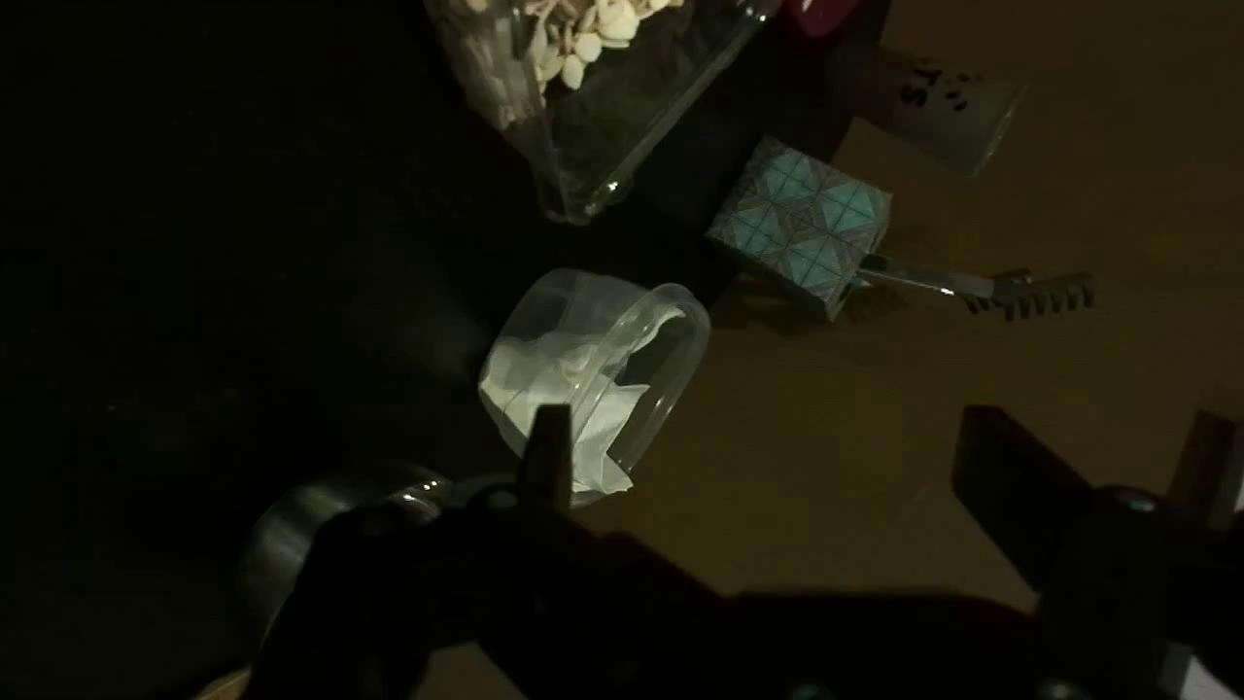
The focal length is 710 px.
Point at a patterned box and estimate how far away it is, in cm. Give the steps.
Position in the image: (801, 222)
Edges: (737, 184), (861, 257)
Size in the image = √((861 − 737)² + (257 − 184)²) = 144 px
True size ≈ 12.7 cm
Depth = focal length × true size ÷ size in the image = 710 × 12.7 ÷ 144 = 62.6 cm
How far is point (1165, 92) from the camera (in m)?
0.916
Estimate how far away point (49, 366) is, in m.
0.224
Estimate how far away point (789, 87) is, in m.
0.647
